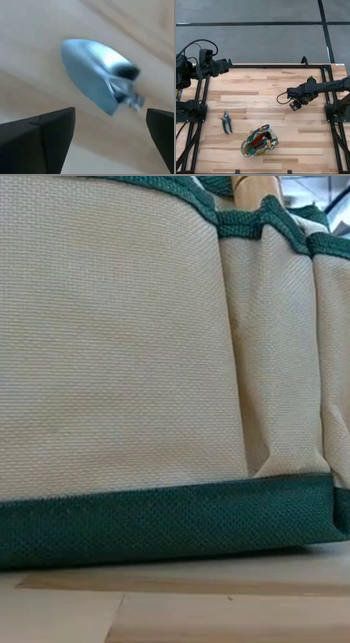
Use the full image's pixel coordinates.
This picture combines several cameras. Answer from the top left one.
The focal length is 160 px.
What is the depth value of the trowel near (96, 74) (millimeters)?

129mm

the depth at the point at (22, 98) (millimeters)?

135mm

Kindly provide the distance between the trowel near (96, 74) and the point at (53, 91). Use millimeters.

39mm

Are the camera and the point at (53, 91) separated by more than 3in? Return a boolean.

true

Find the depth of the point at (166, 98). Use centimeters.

14.2cm

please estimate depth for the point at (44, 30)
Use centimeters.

11.8cm

